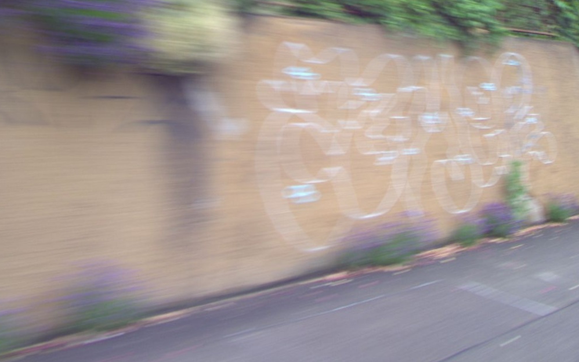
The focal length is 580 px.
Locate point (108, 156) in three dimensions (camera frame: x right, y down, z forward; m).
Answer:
(-1.18, -0.16, 3.78)

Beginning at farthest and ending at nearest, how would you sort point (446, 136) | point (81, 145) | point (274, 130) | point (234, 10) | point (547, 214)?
point (547, 214) → point (446, 136) → point (274, 130) → point (234, 10) → point (81, 145)

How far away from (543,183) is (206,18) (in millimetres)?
5557

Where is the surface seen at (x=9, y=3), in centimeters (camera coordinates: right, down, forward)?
(-164, -100, 330)

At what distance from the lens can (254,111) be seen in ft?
15.0

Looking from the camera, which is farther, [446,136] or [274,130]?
[446,136]

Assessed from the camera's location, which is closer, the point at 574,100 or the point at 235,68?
the point at 235,68

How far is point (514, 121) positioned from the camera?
23.7 ft

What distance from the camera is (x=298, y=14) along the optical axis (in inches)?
196

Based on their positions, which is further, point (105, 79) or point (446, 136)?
point (446, 136)

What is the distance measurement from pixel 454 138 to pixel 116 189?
3936mm

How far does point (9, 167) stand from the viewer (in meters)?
3.38

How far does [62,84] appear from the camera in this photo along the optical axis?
357cm

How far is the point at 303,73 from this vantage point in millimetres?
4900

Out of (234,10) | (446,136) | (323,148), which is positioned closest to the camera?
(234,10)

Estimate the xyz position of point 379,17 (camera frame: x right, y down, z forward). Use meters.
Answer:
(0.91, -1.58, 5.66)

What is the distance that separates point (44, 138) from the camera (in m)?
3.52

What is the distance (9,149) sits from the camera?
133 inches

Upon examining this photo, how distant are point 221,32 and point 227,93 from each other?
51cm

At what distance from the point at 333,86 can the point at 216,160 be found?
4.59ft

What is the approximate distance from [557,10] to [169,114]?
6.98 m

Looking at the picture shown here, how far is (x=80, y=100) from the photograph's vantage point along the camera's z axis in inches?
144

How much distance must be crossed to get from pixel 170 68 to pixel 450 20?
12.2 ft
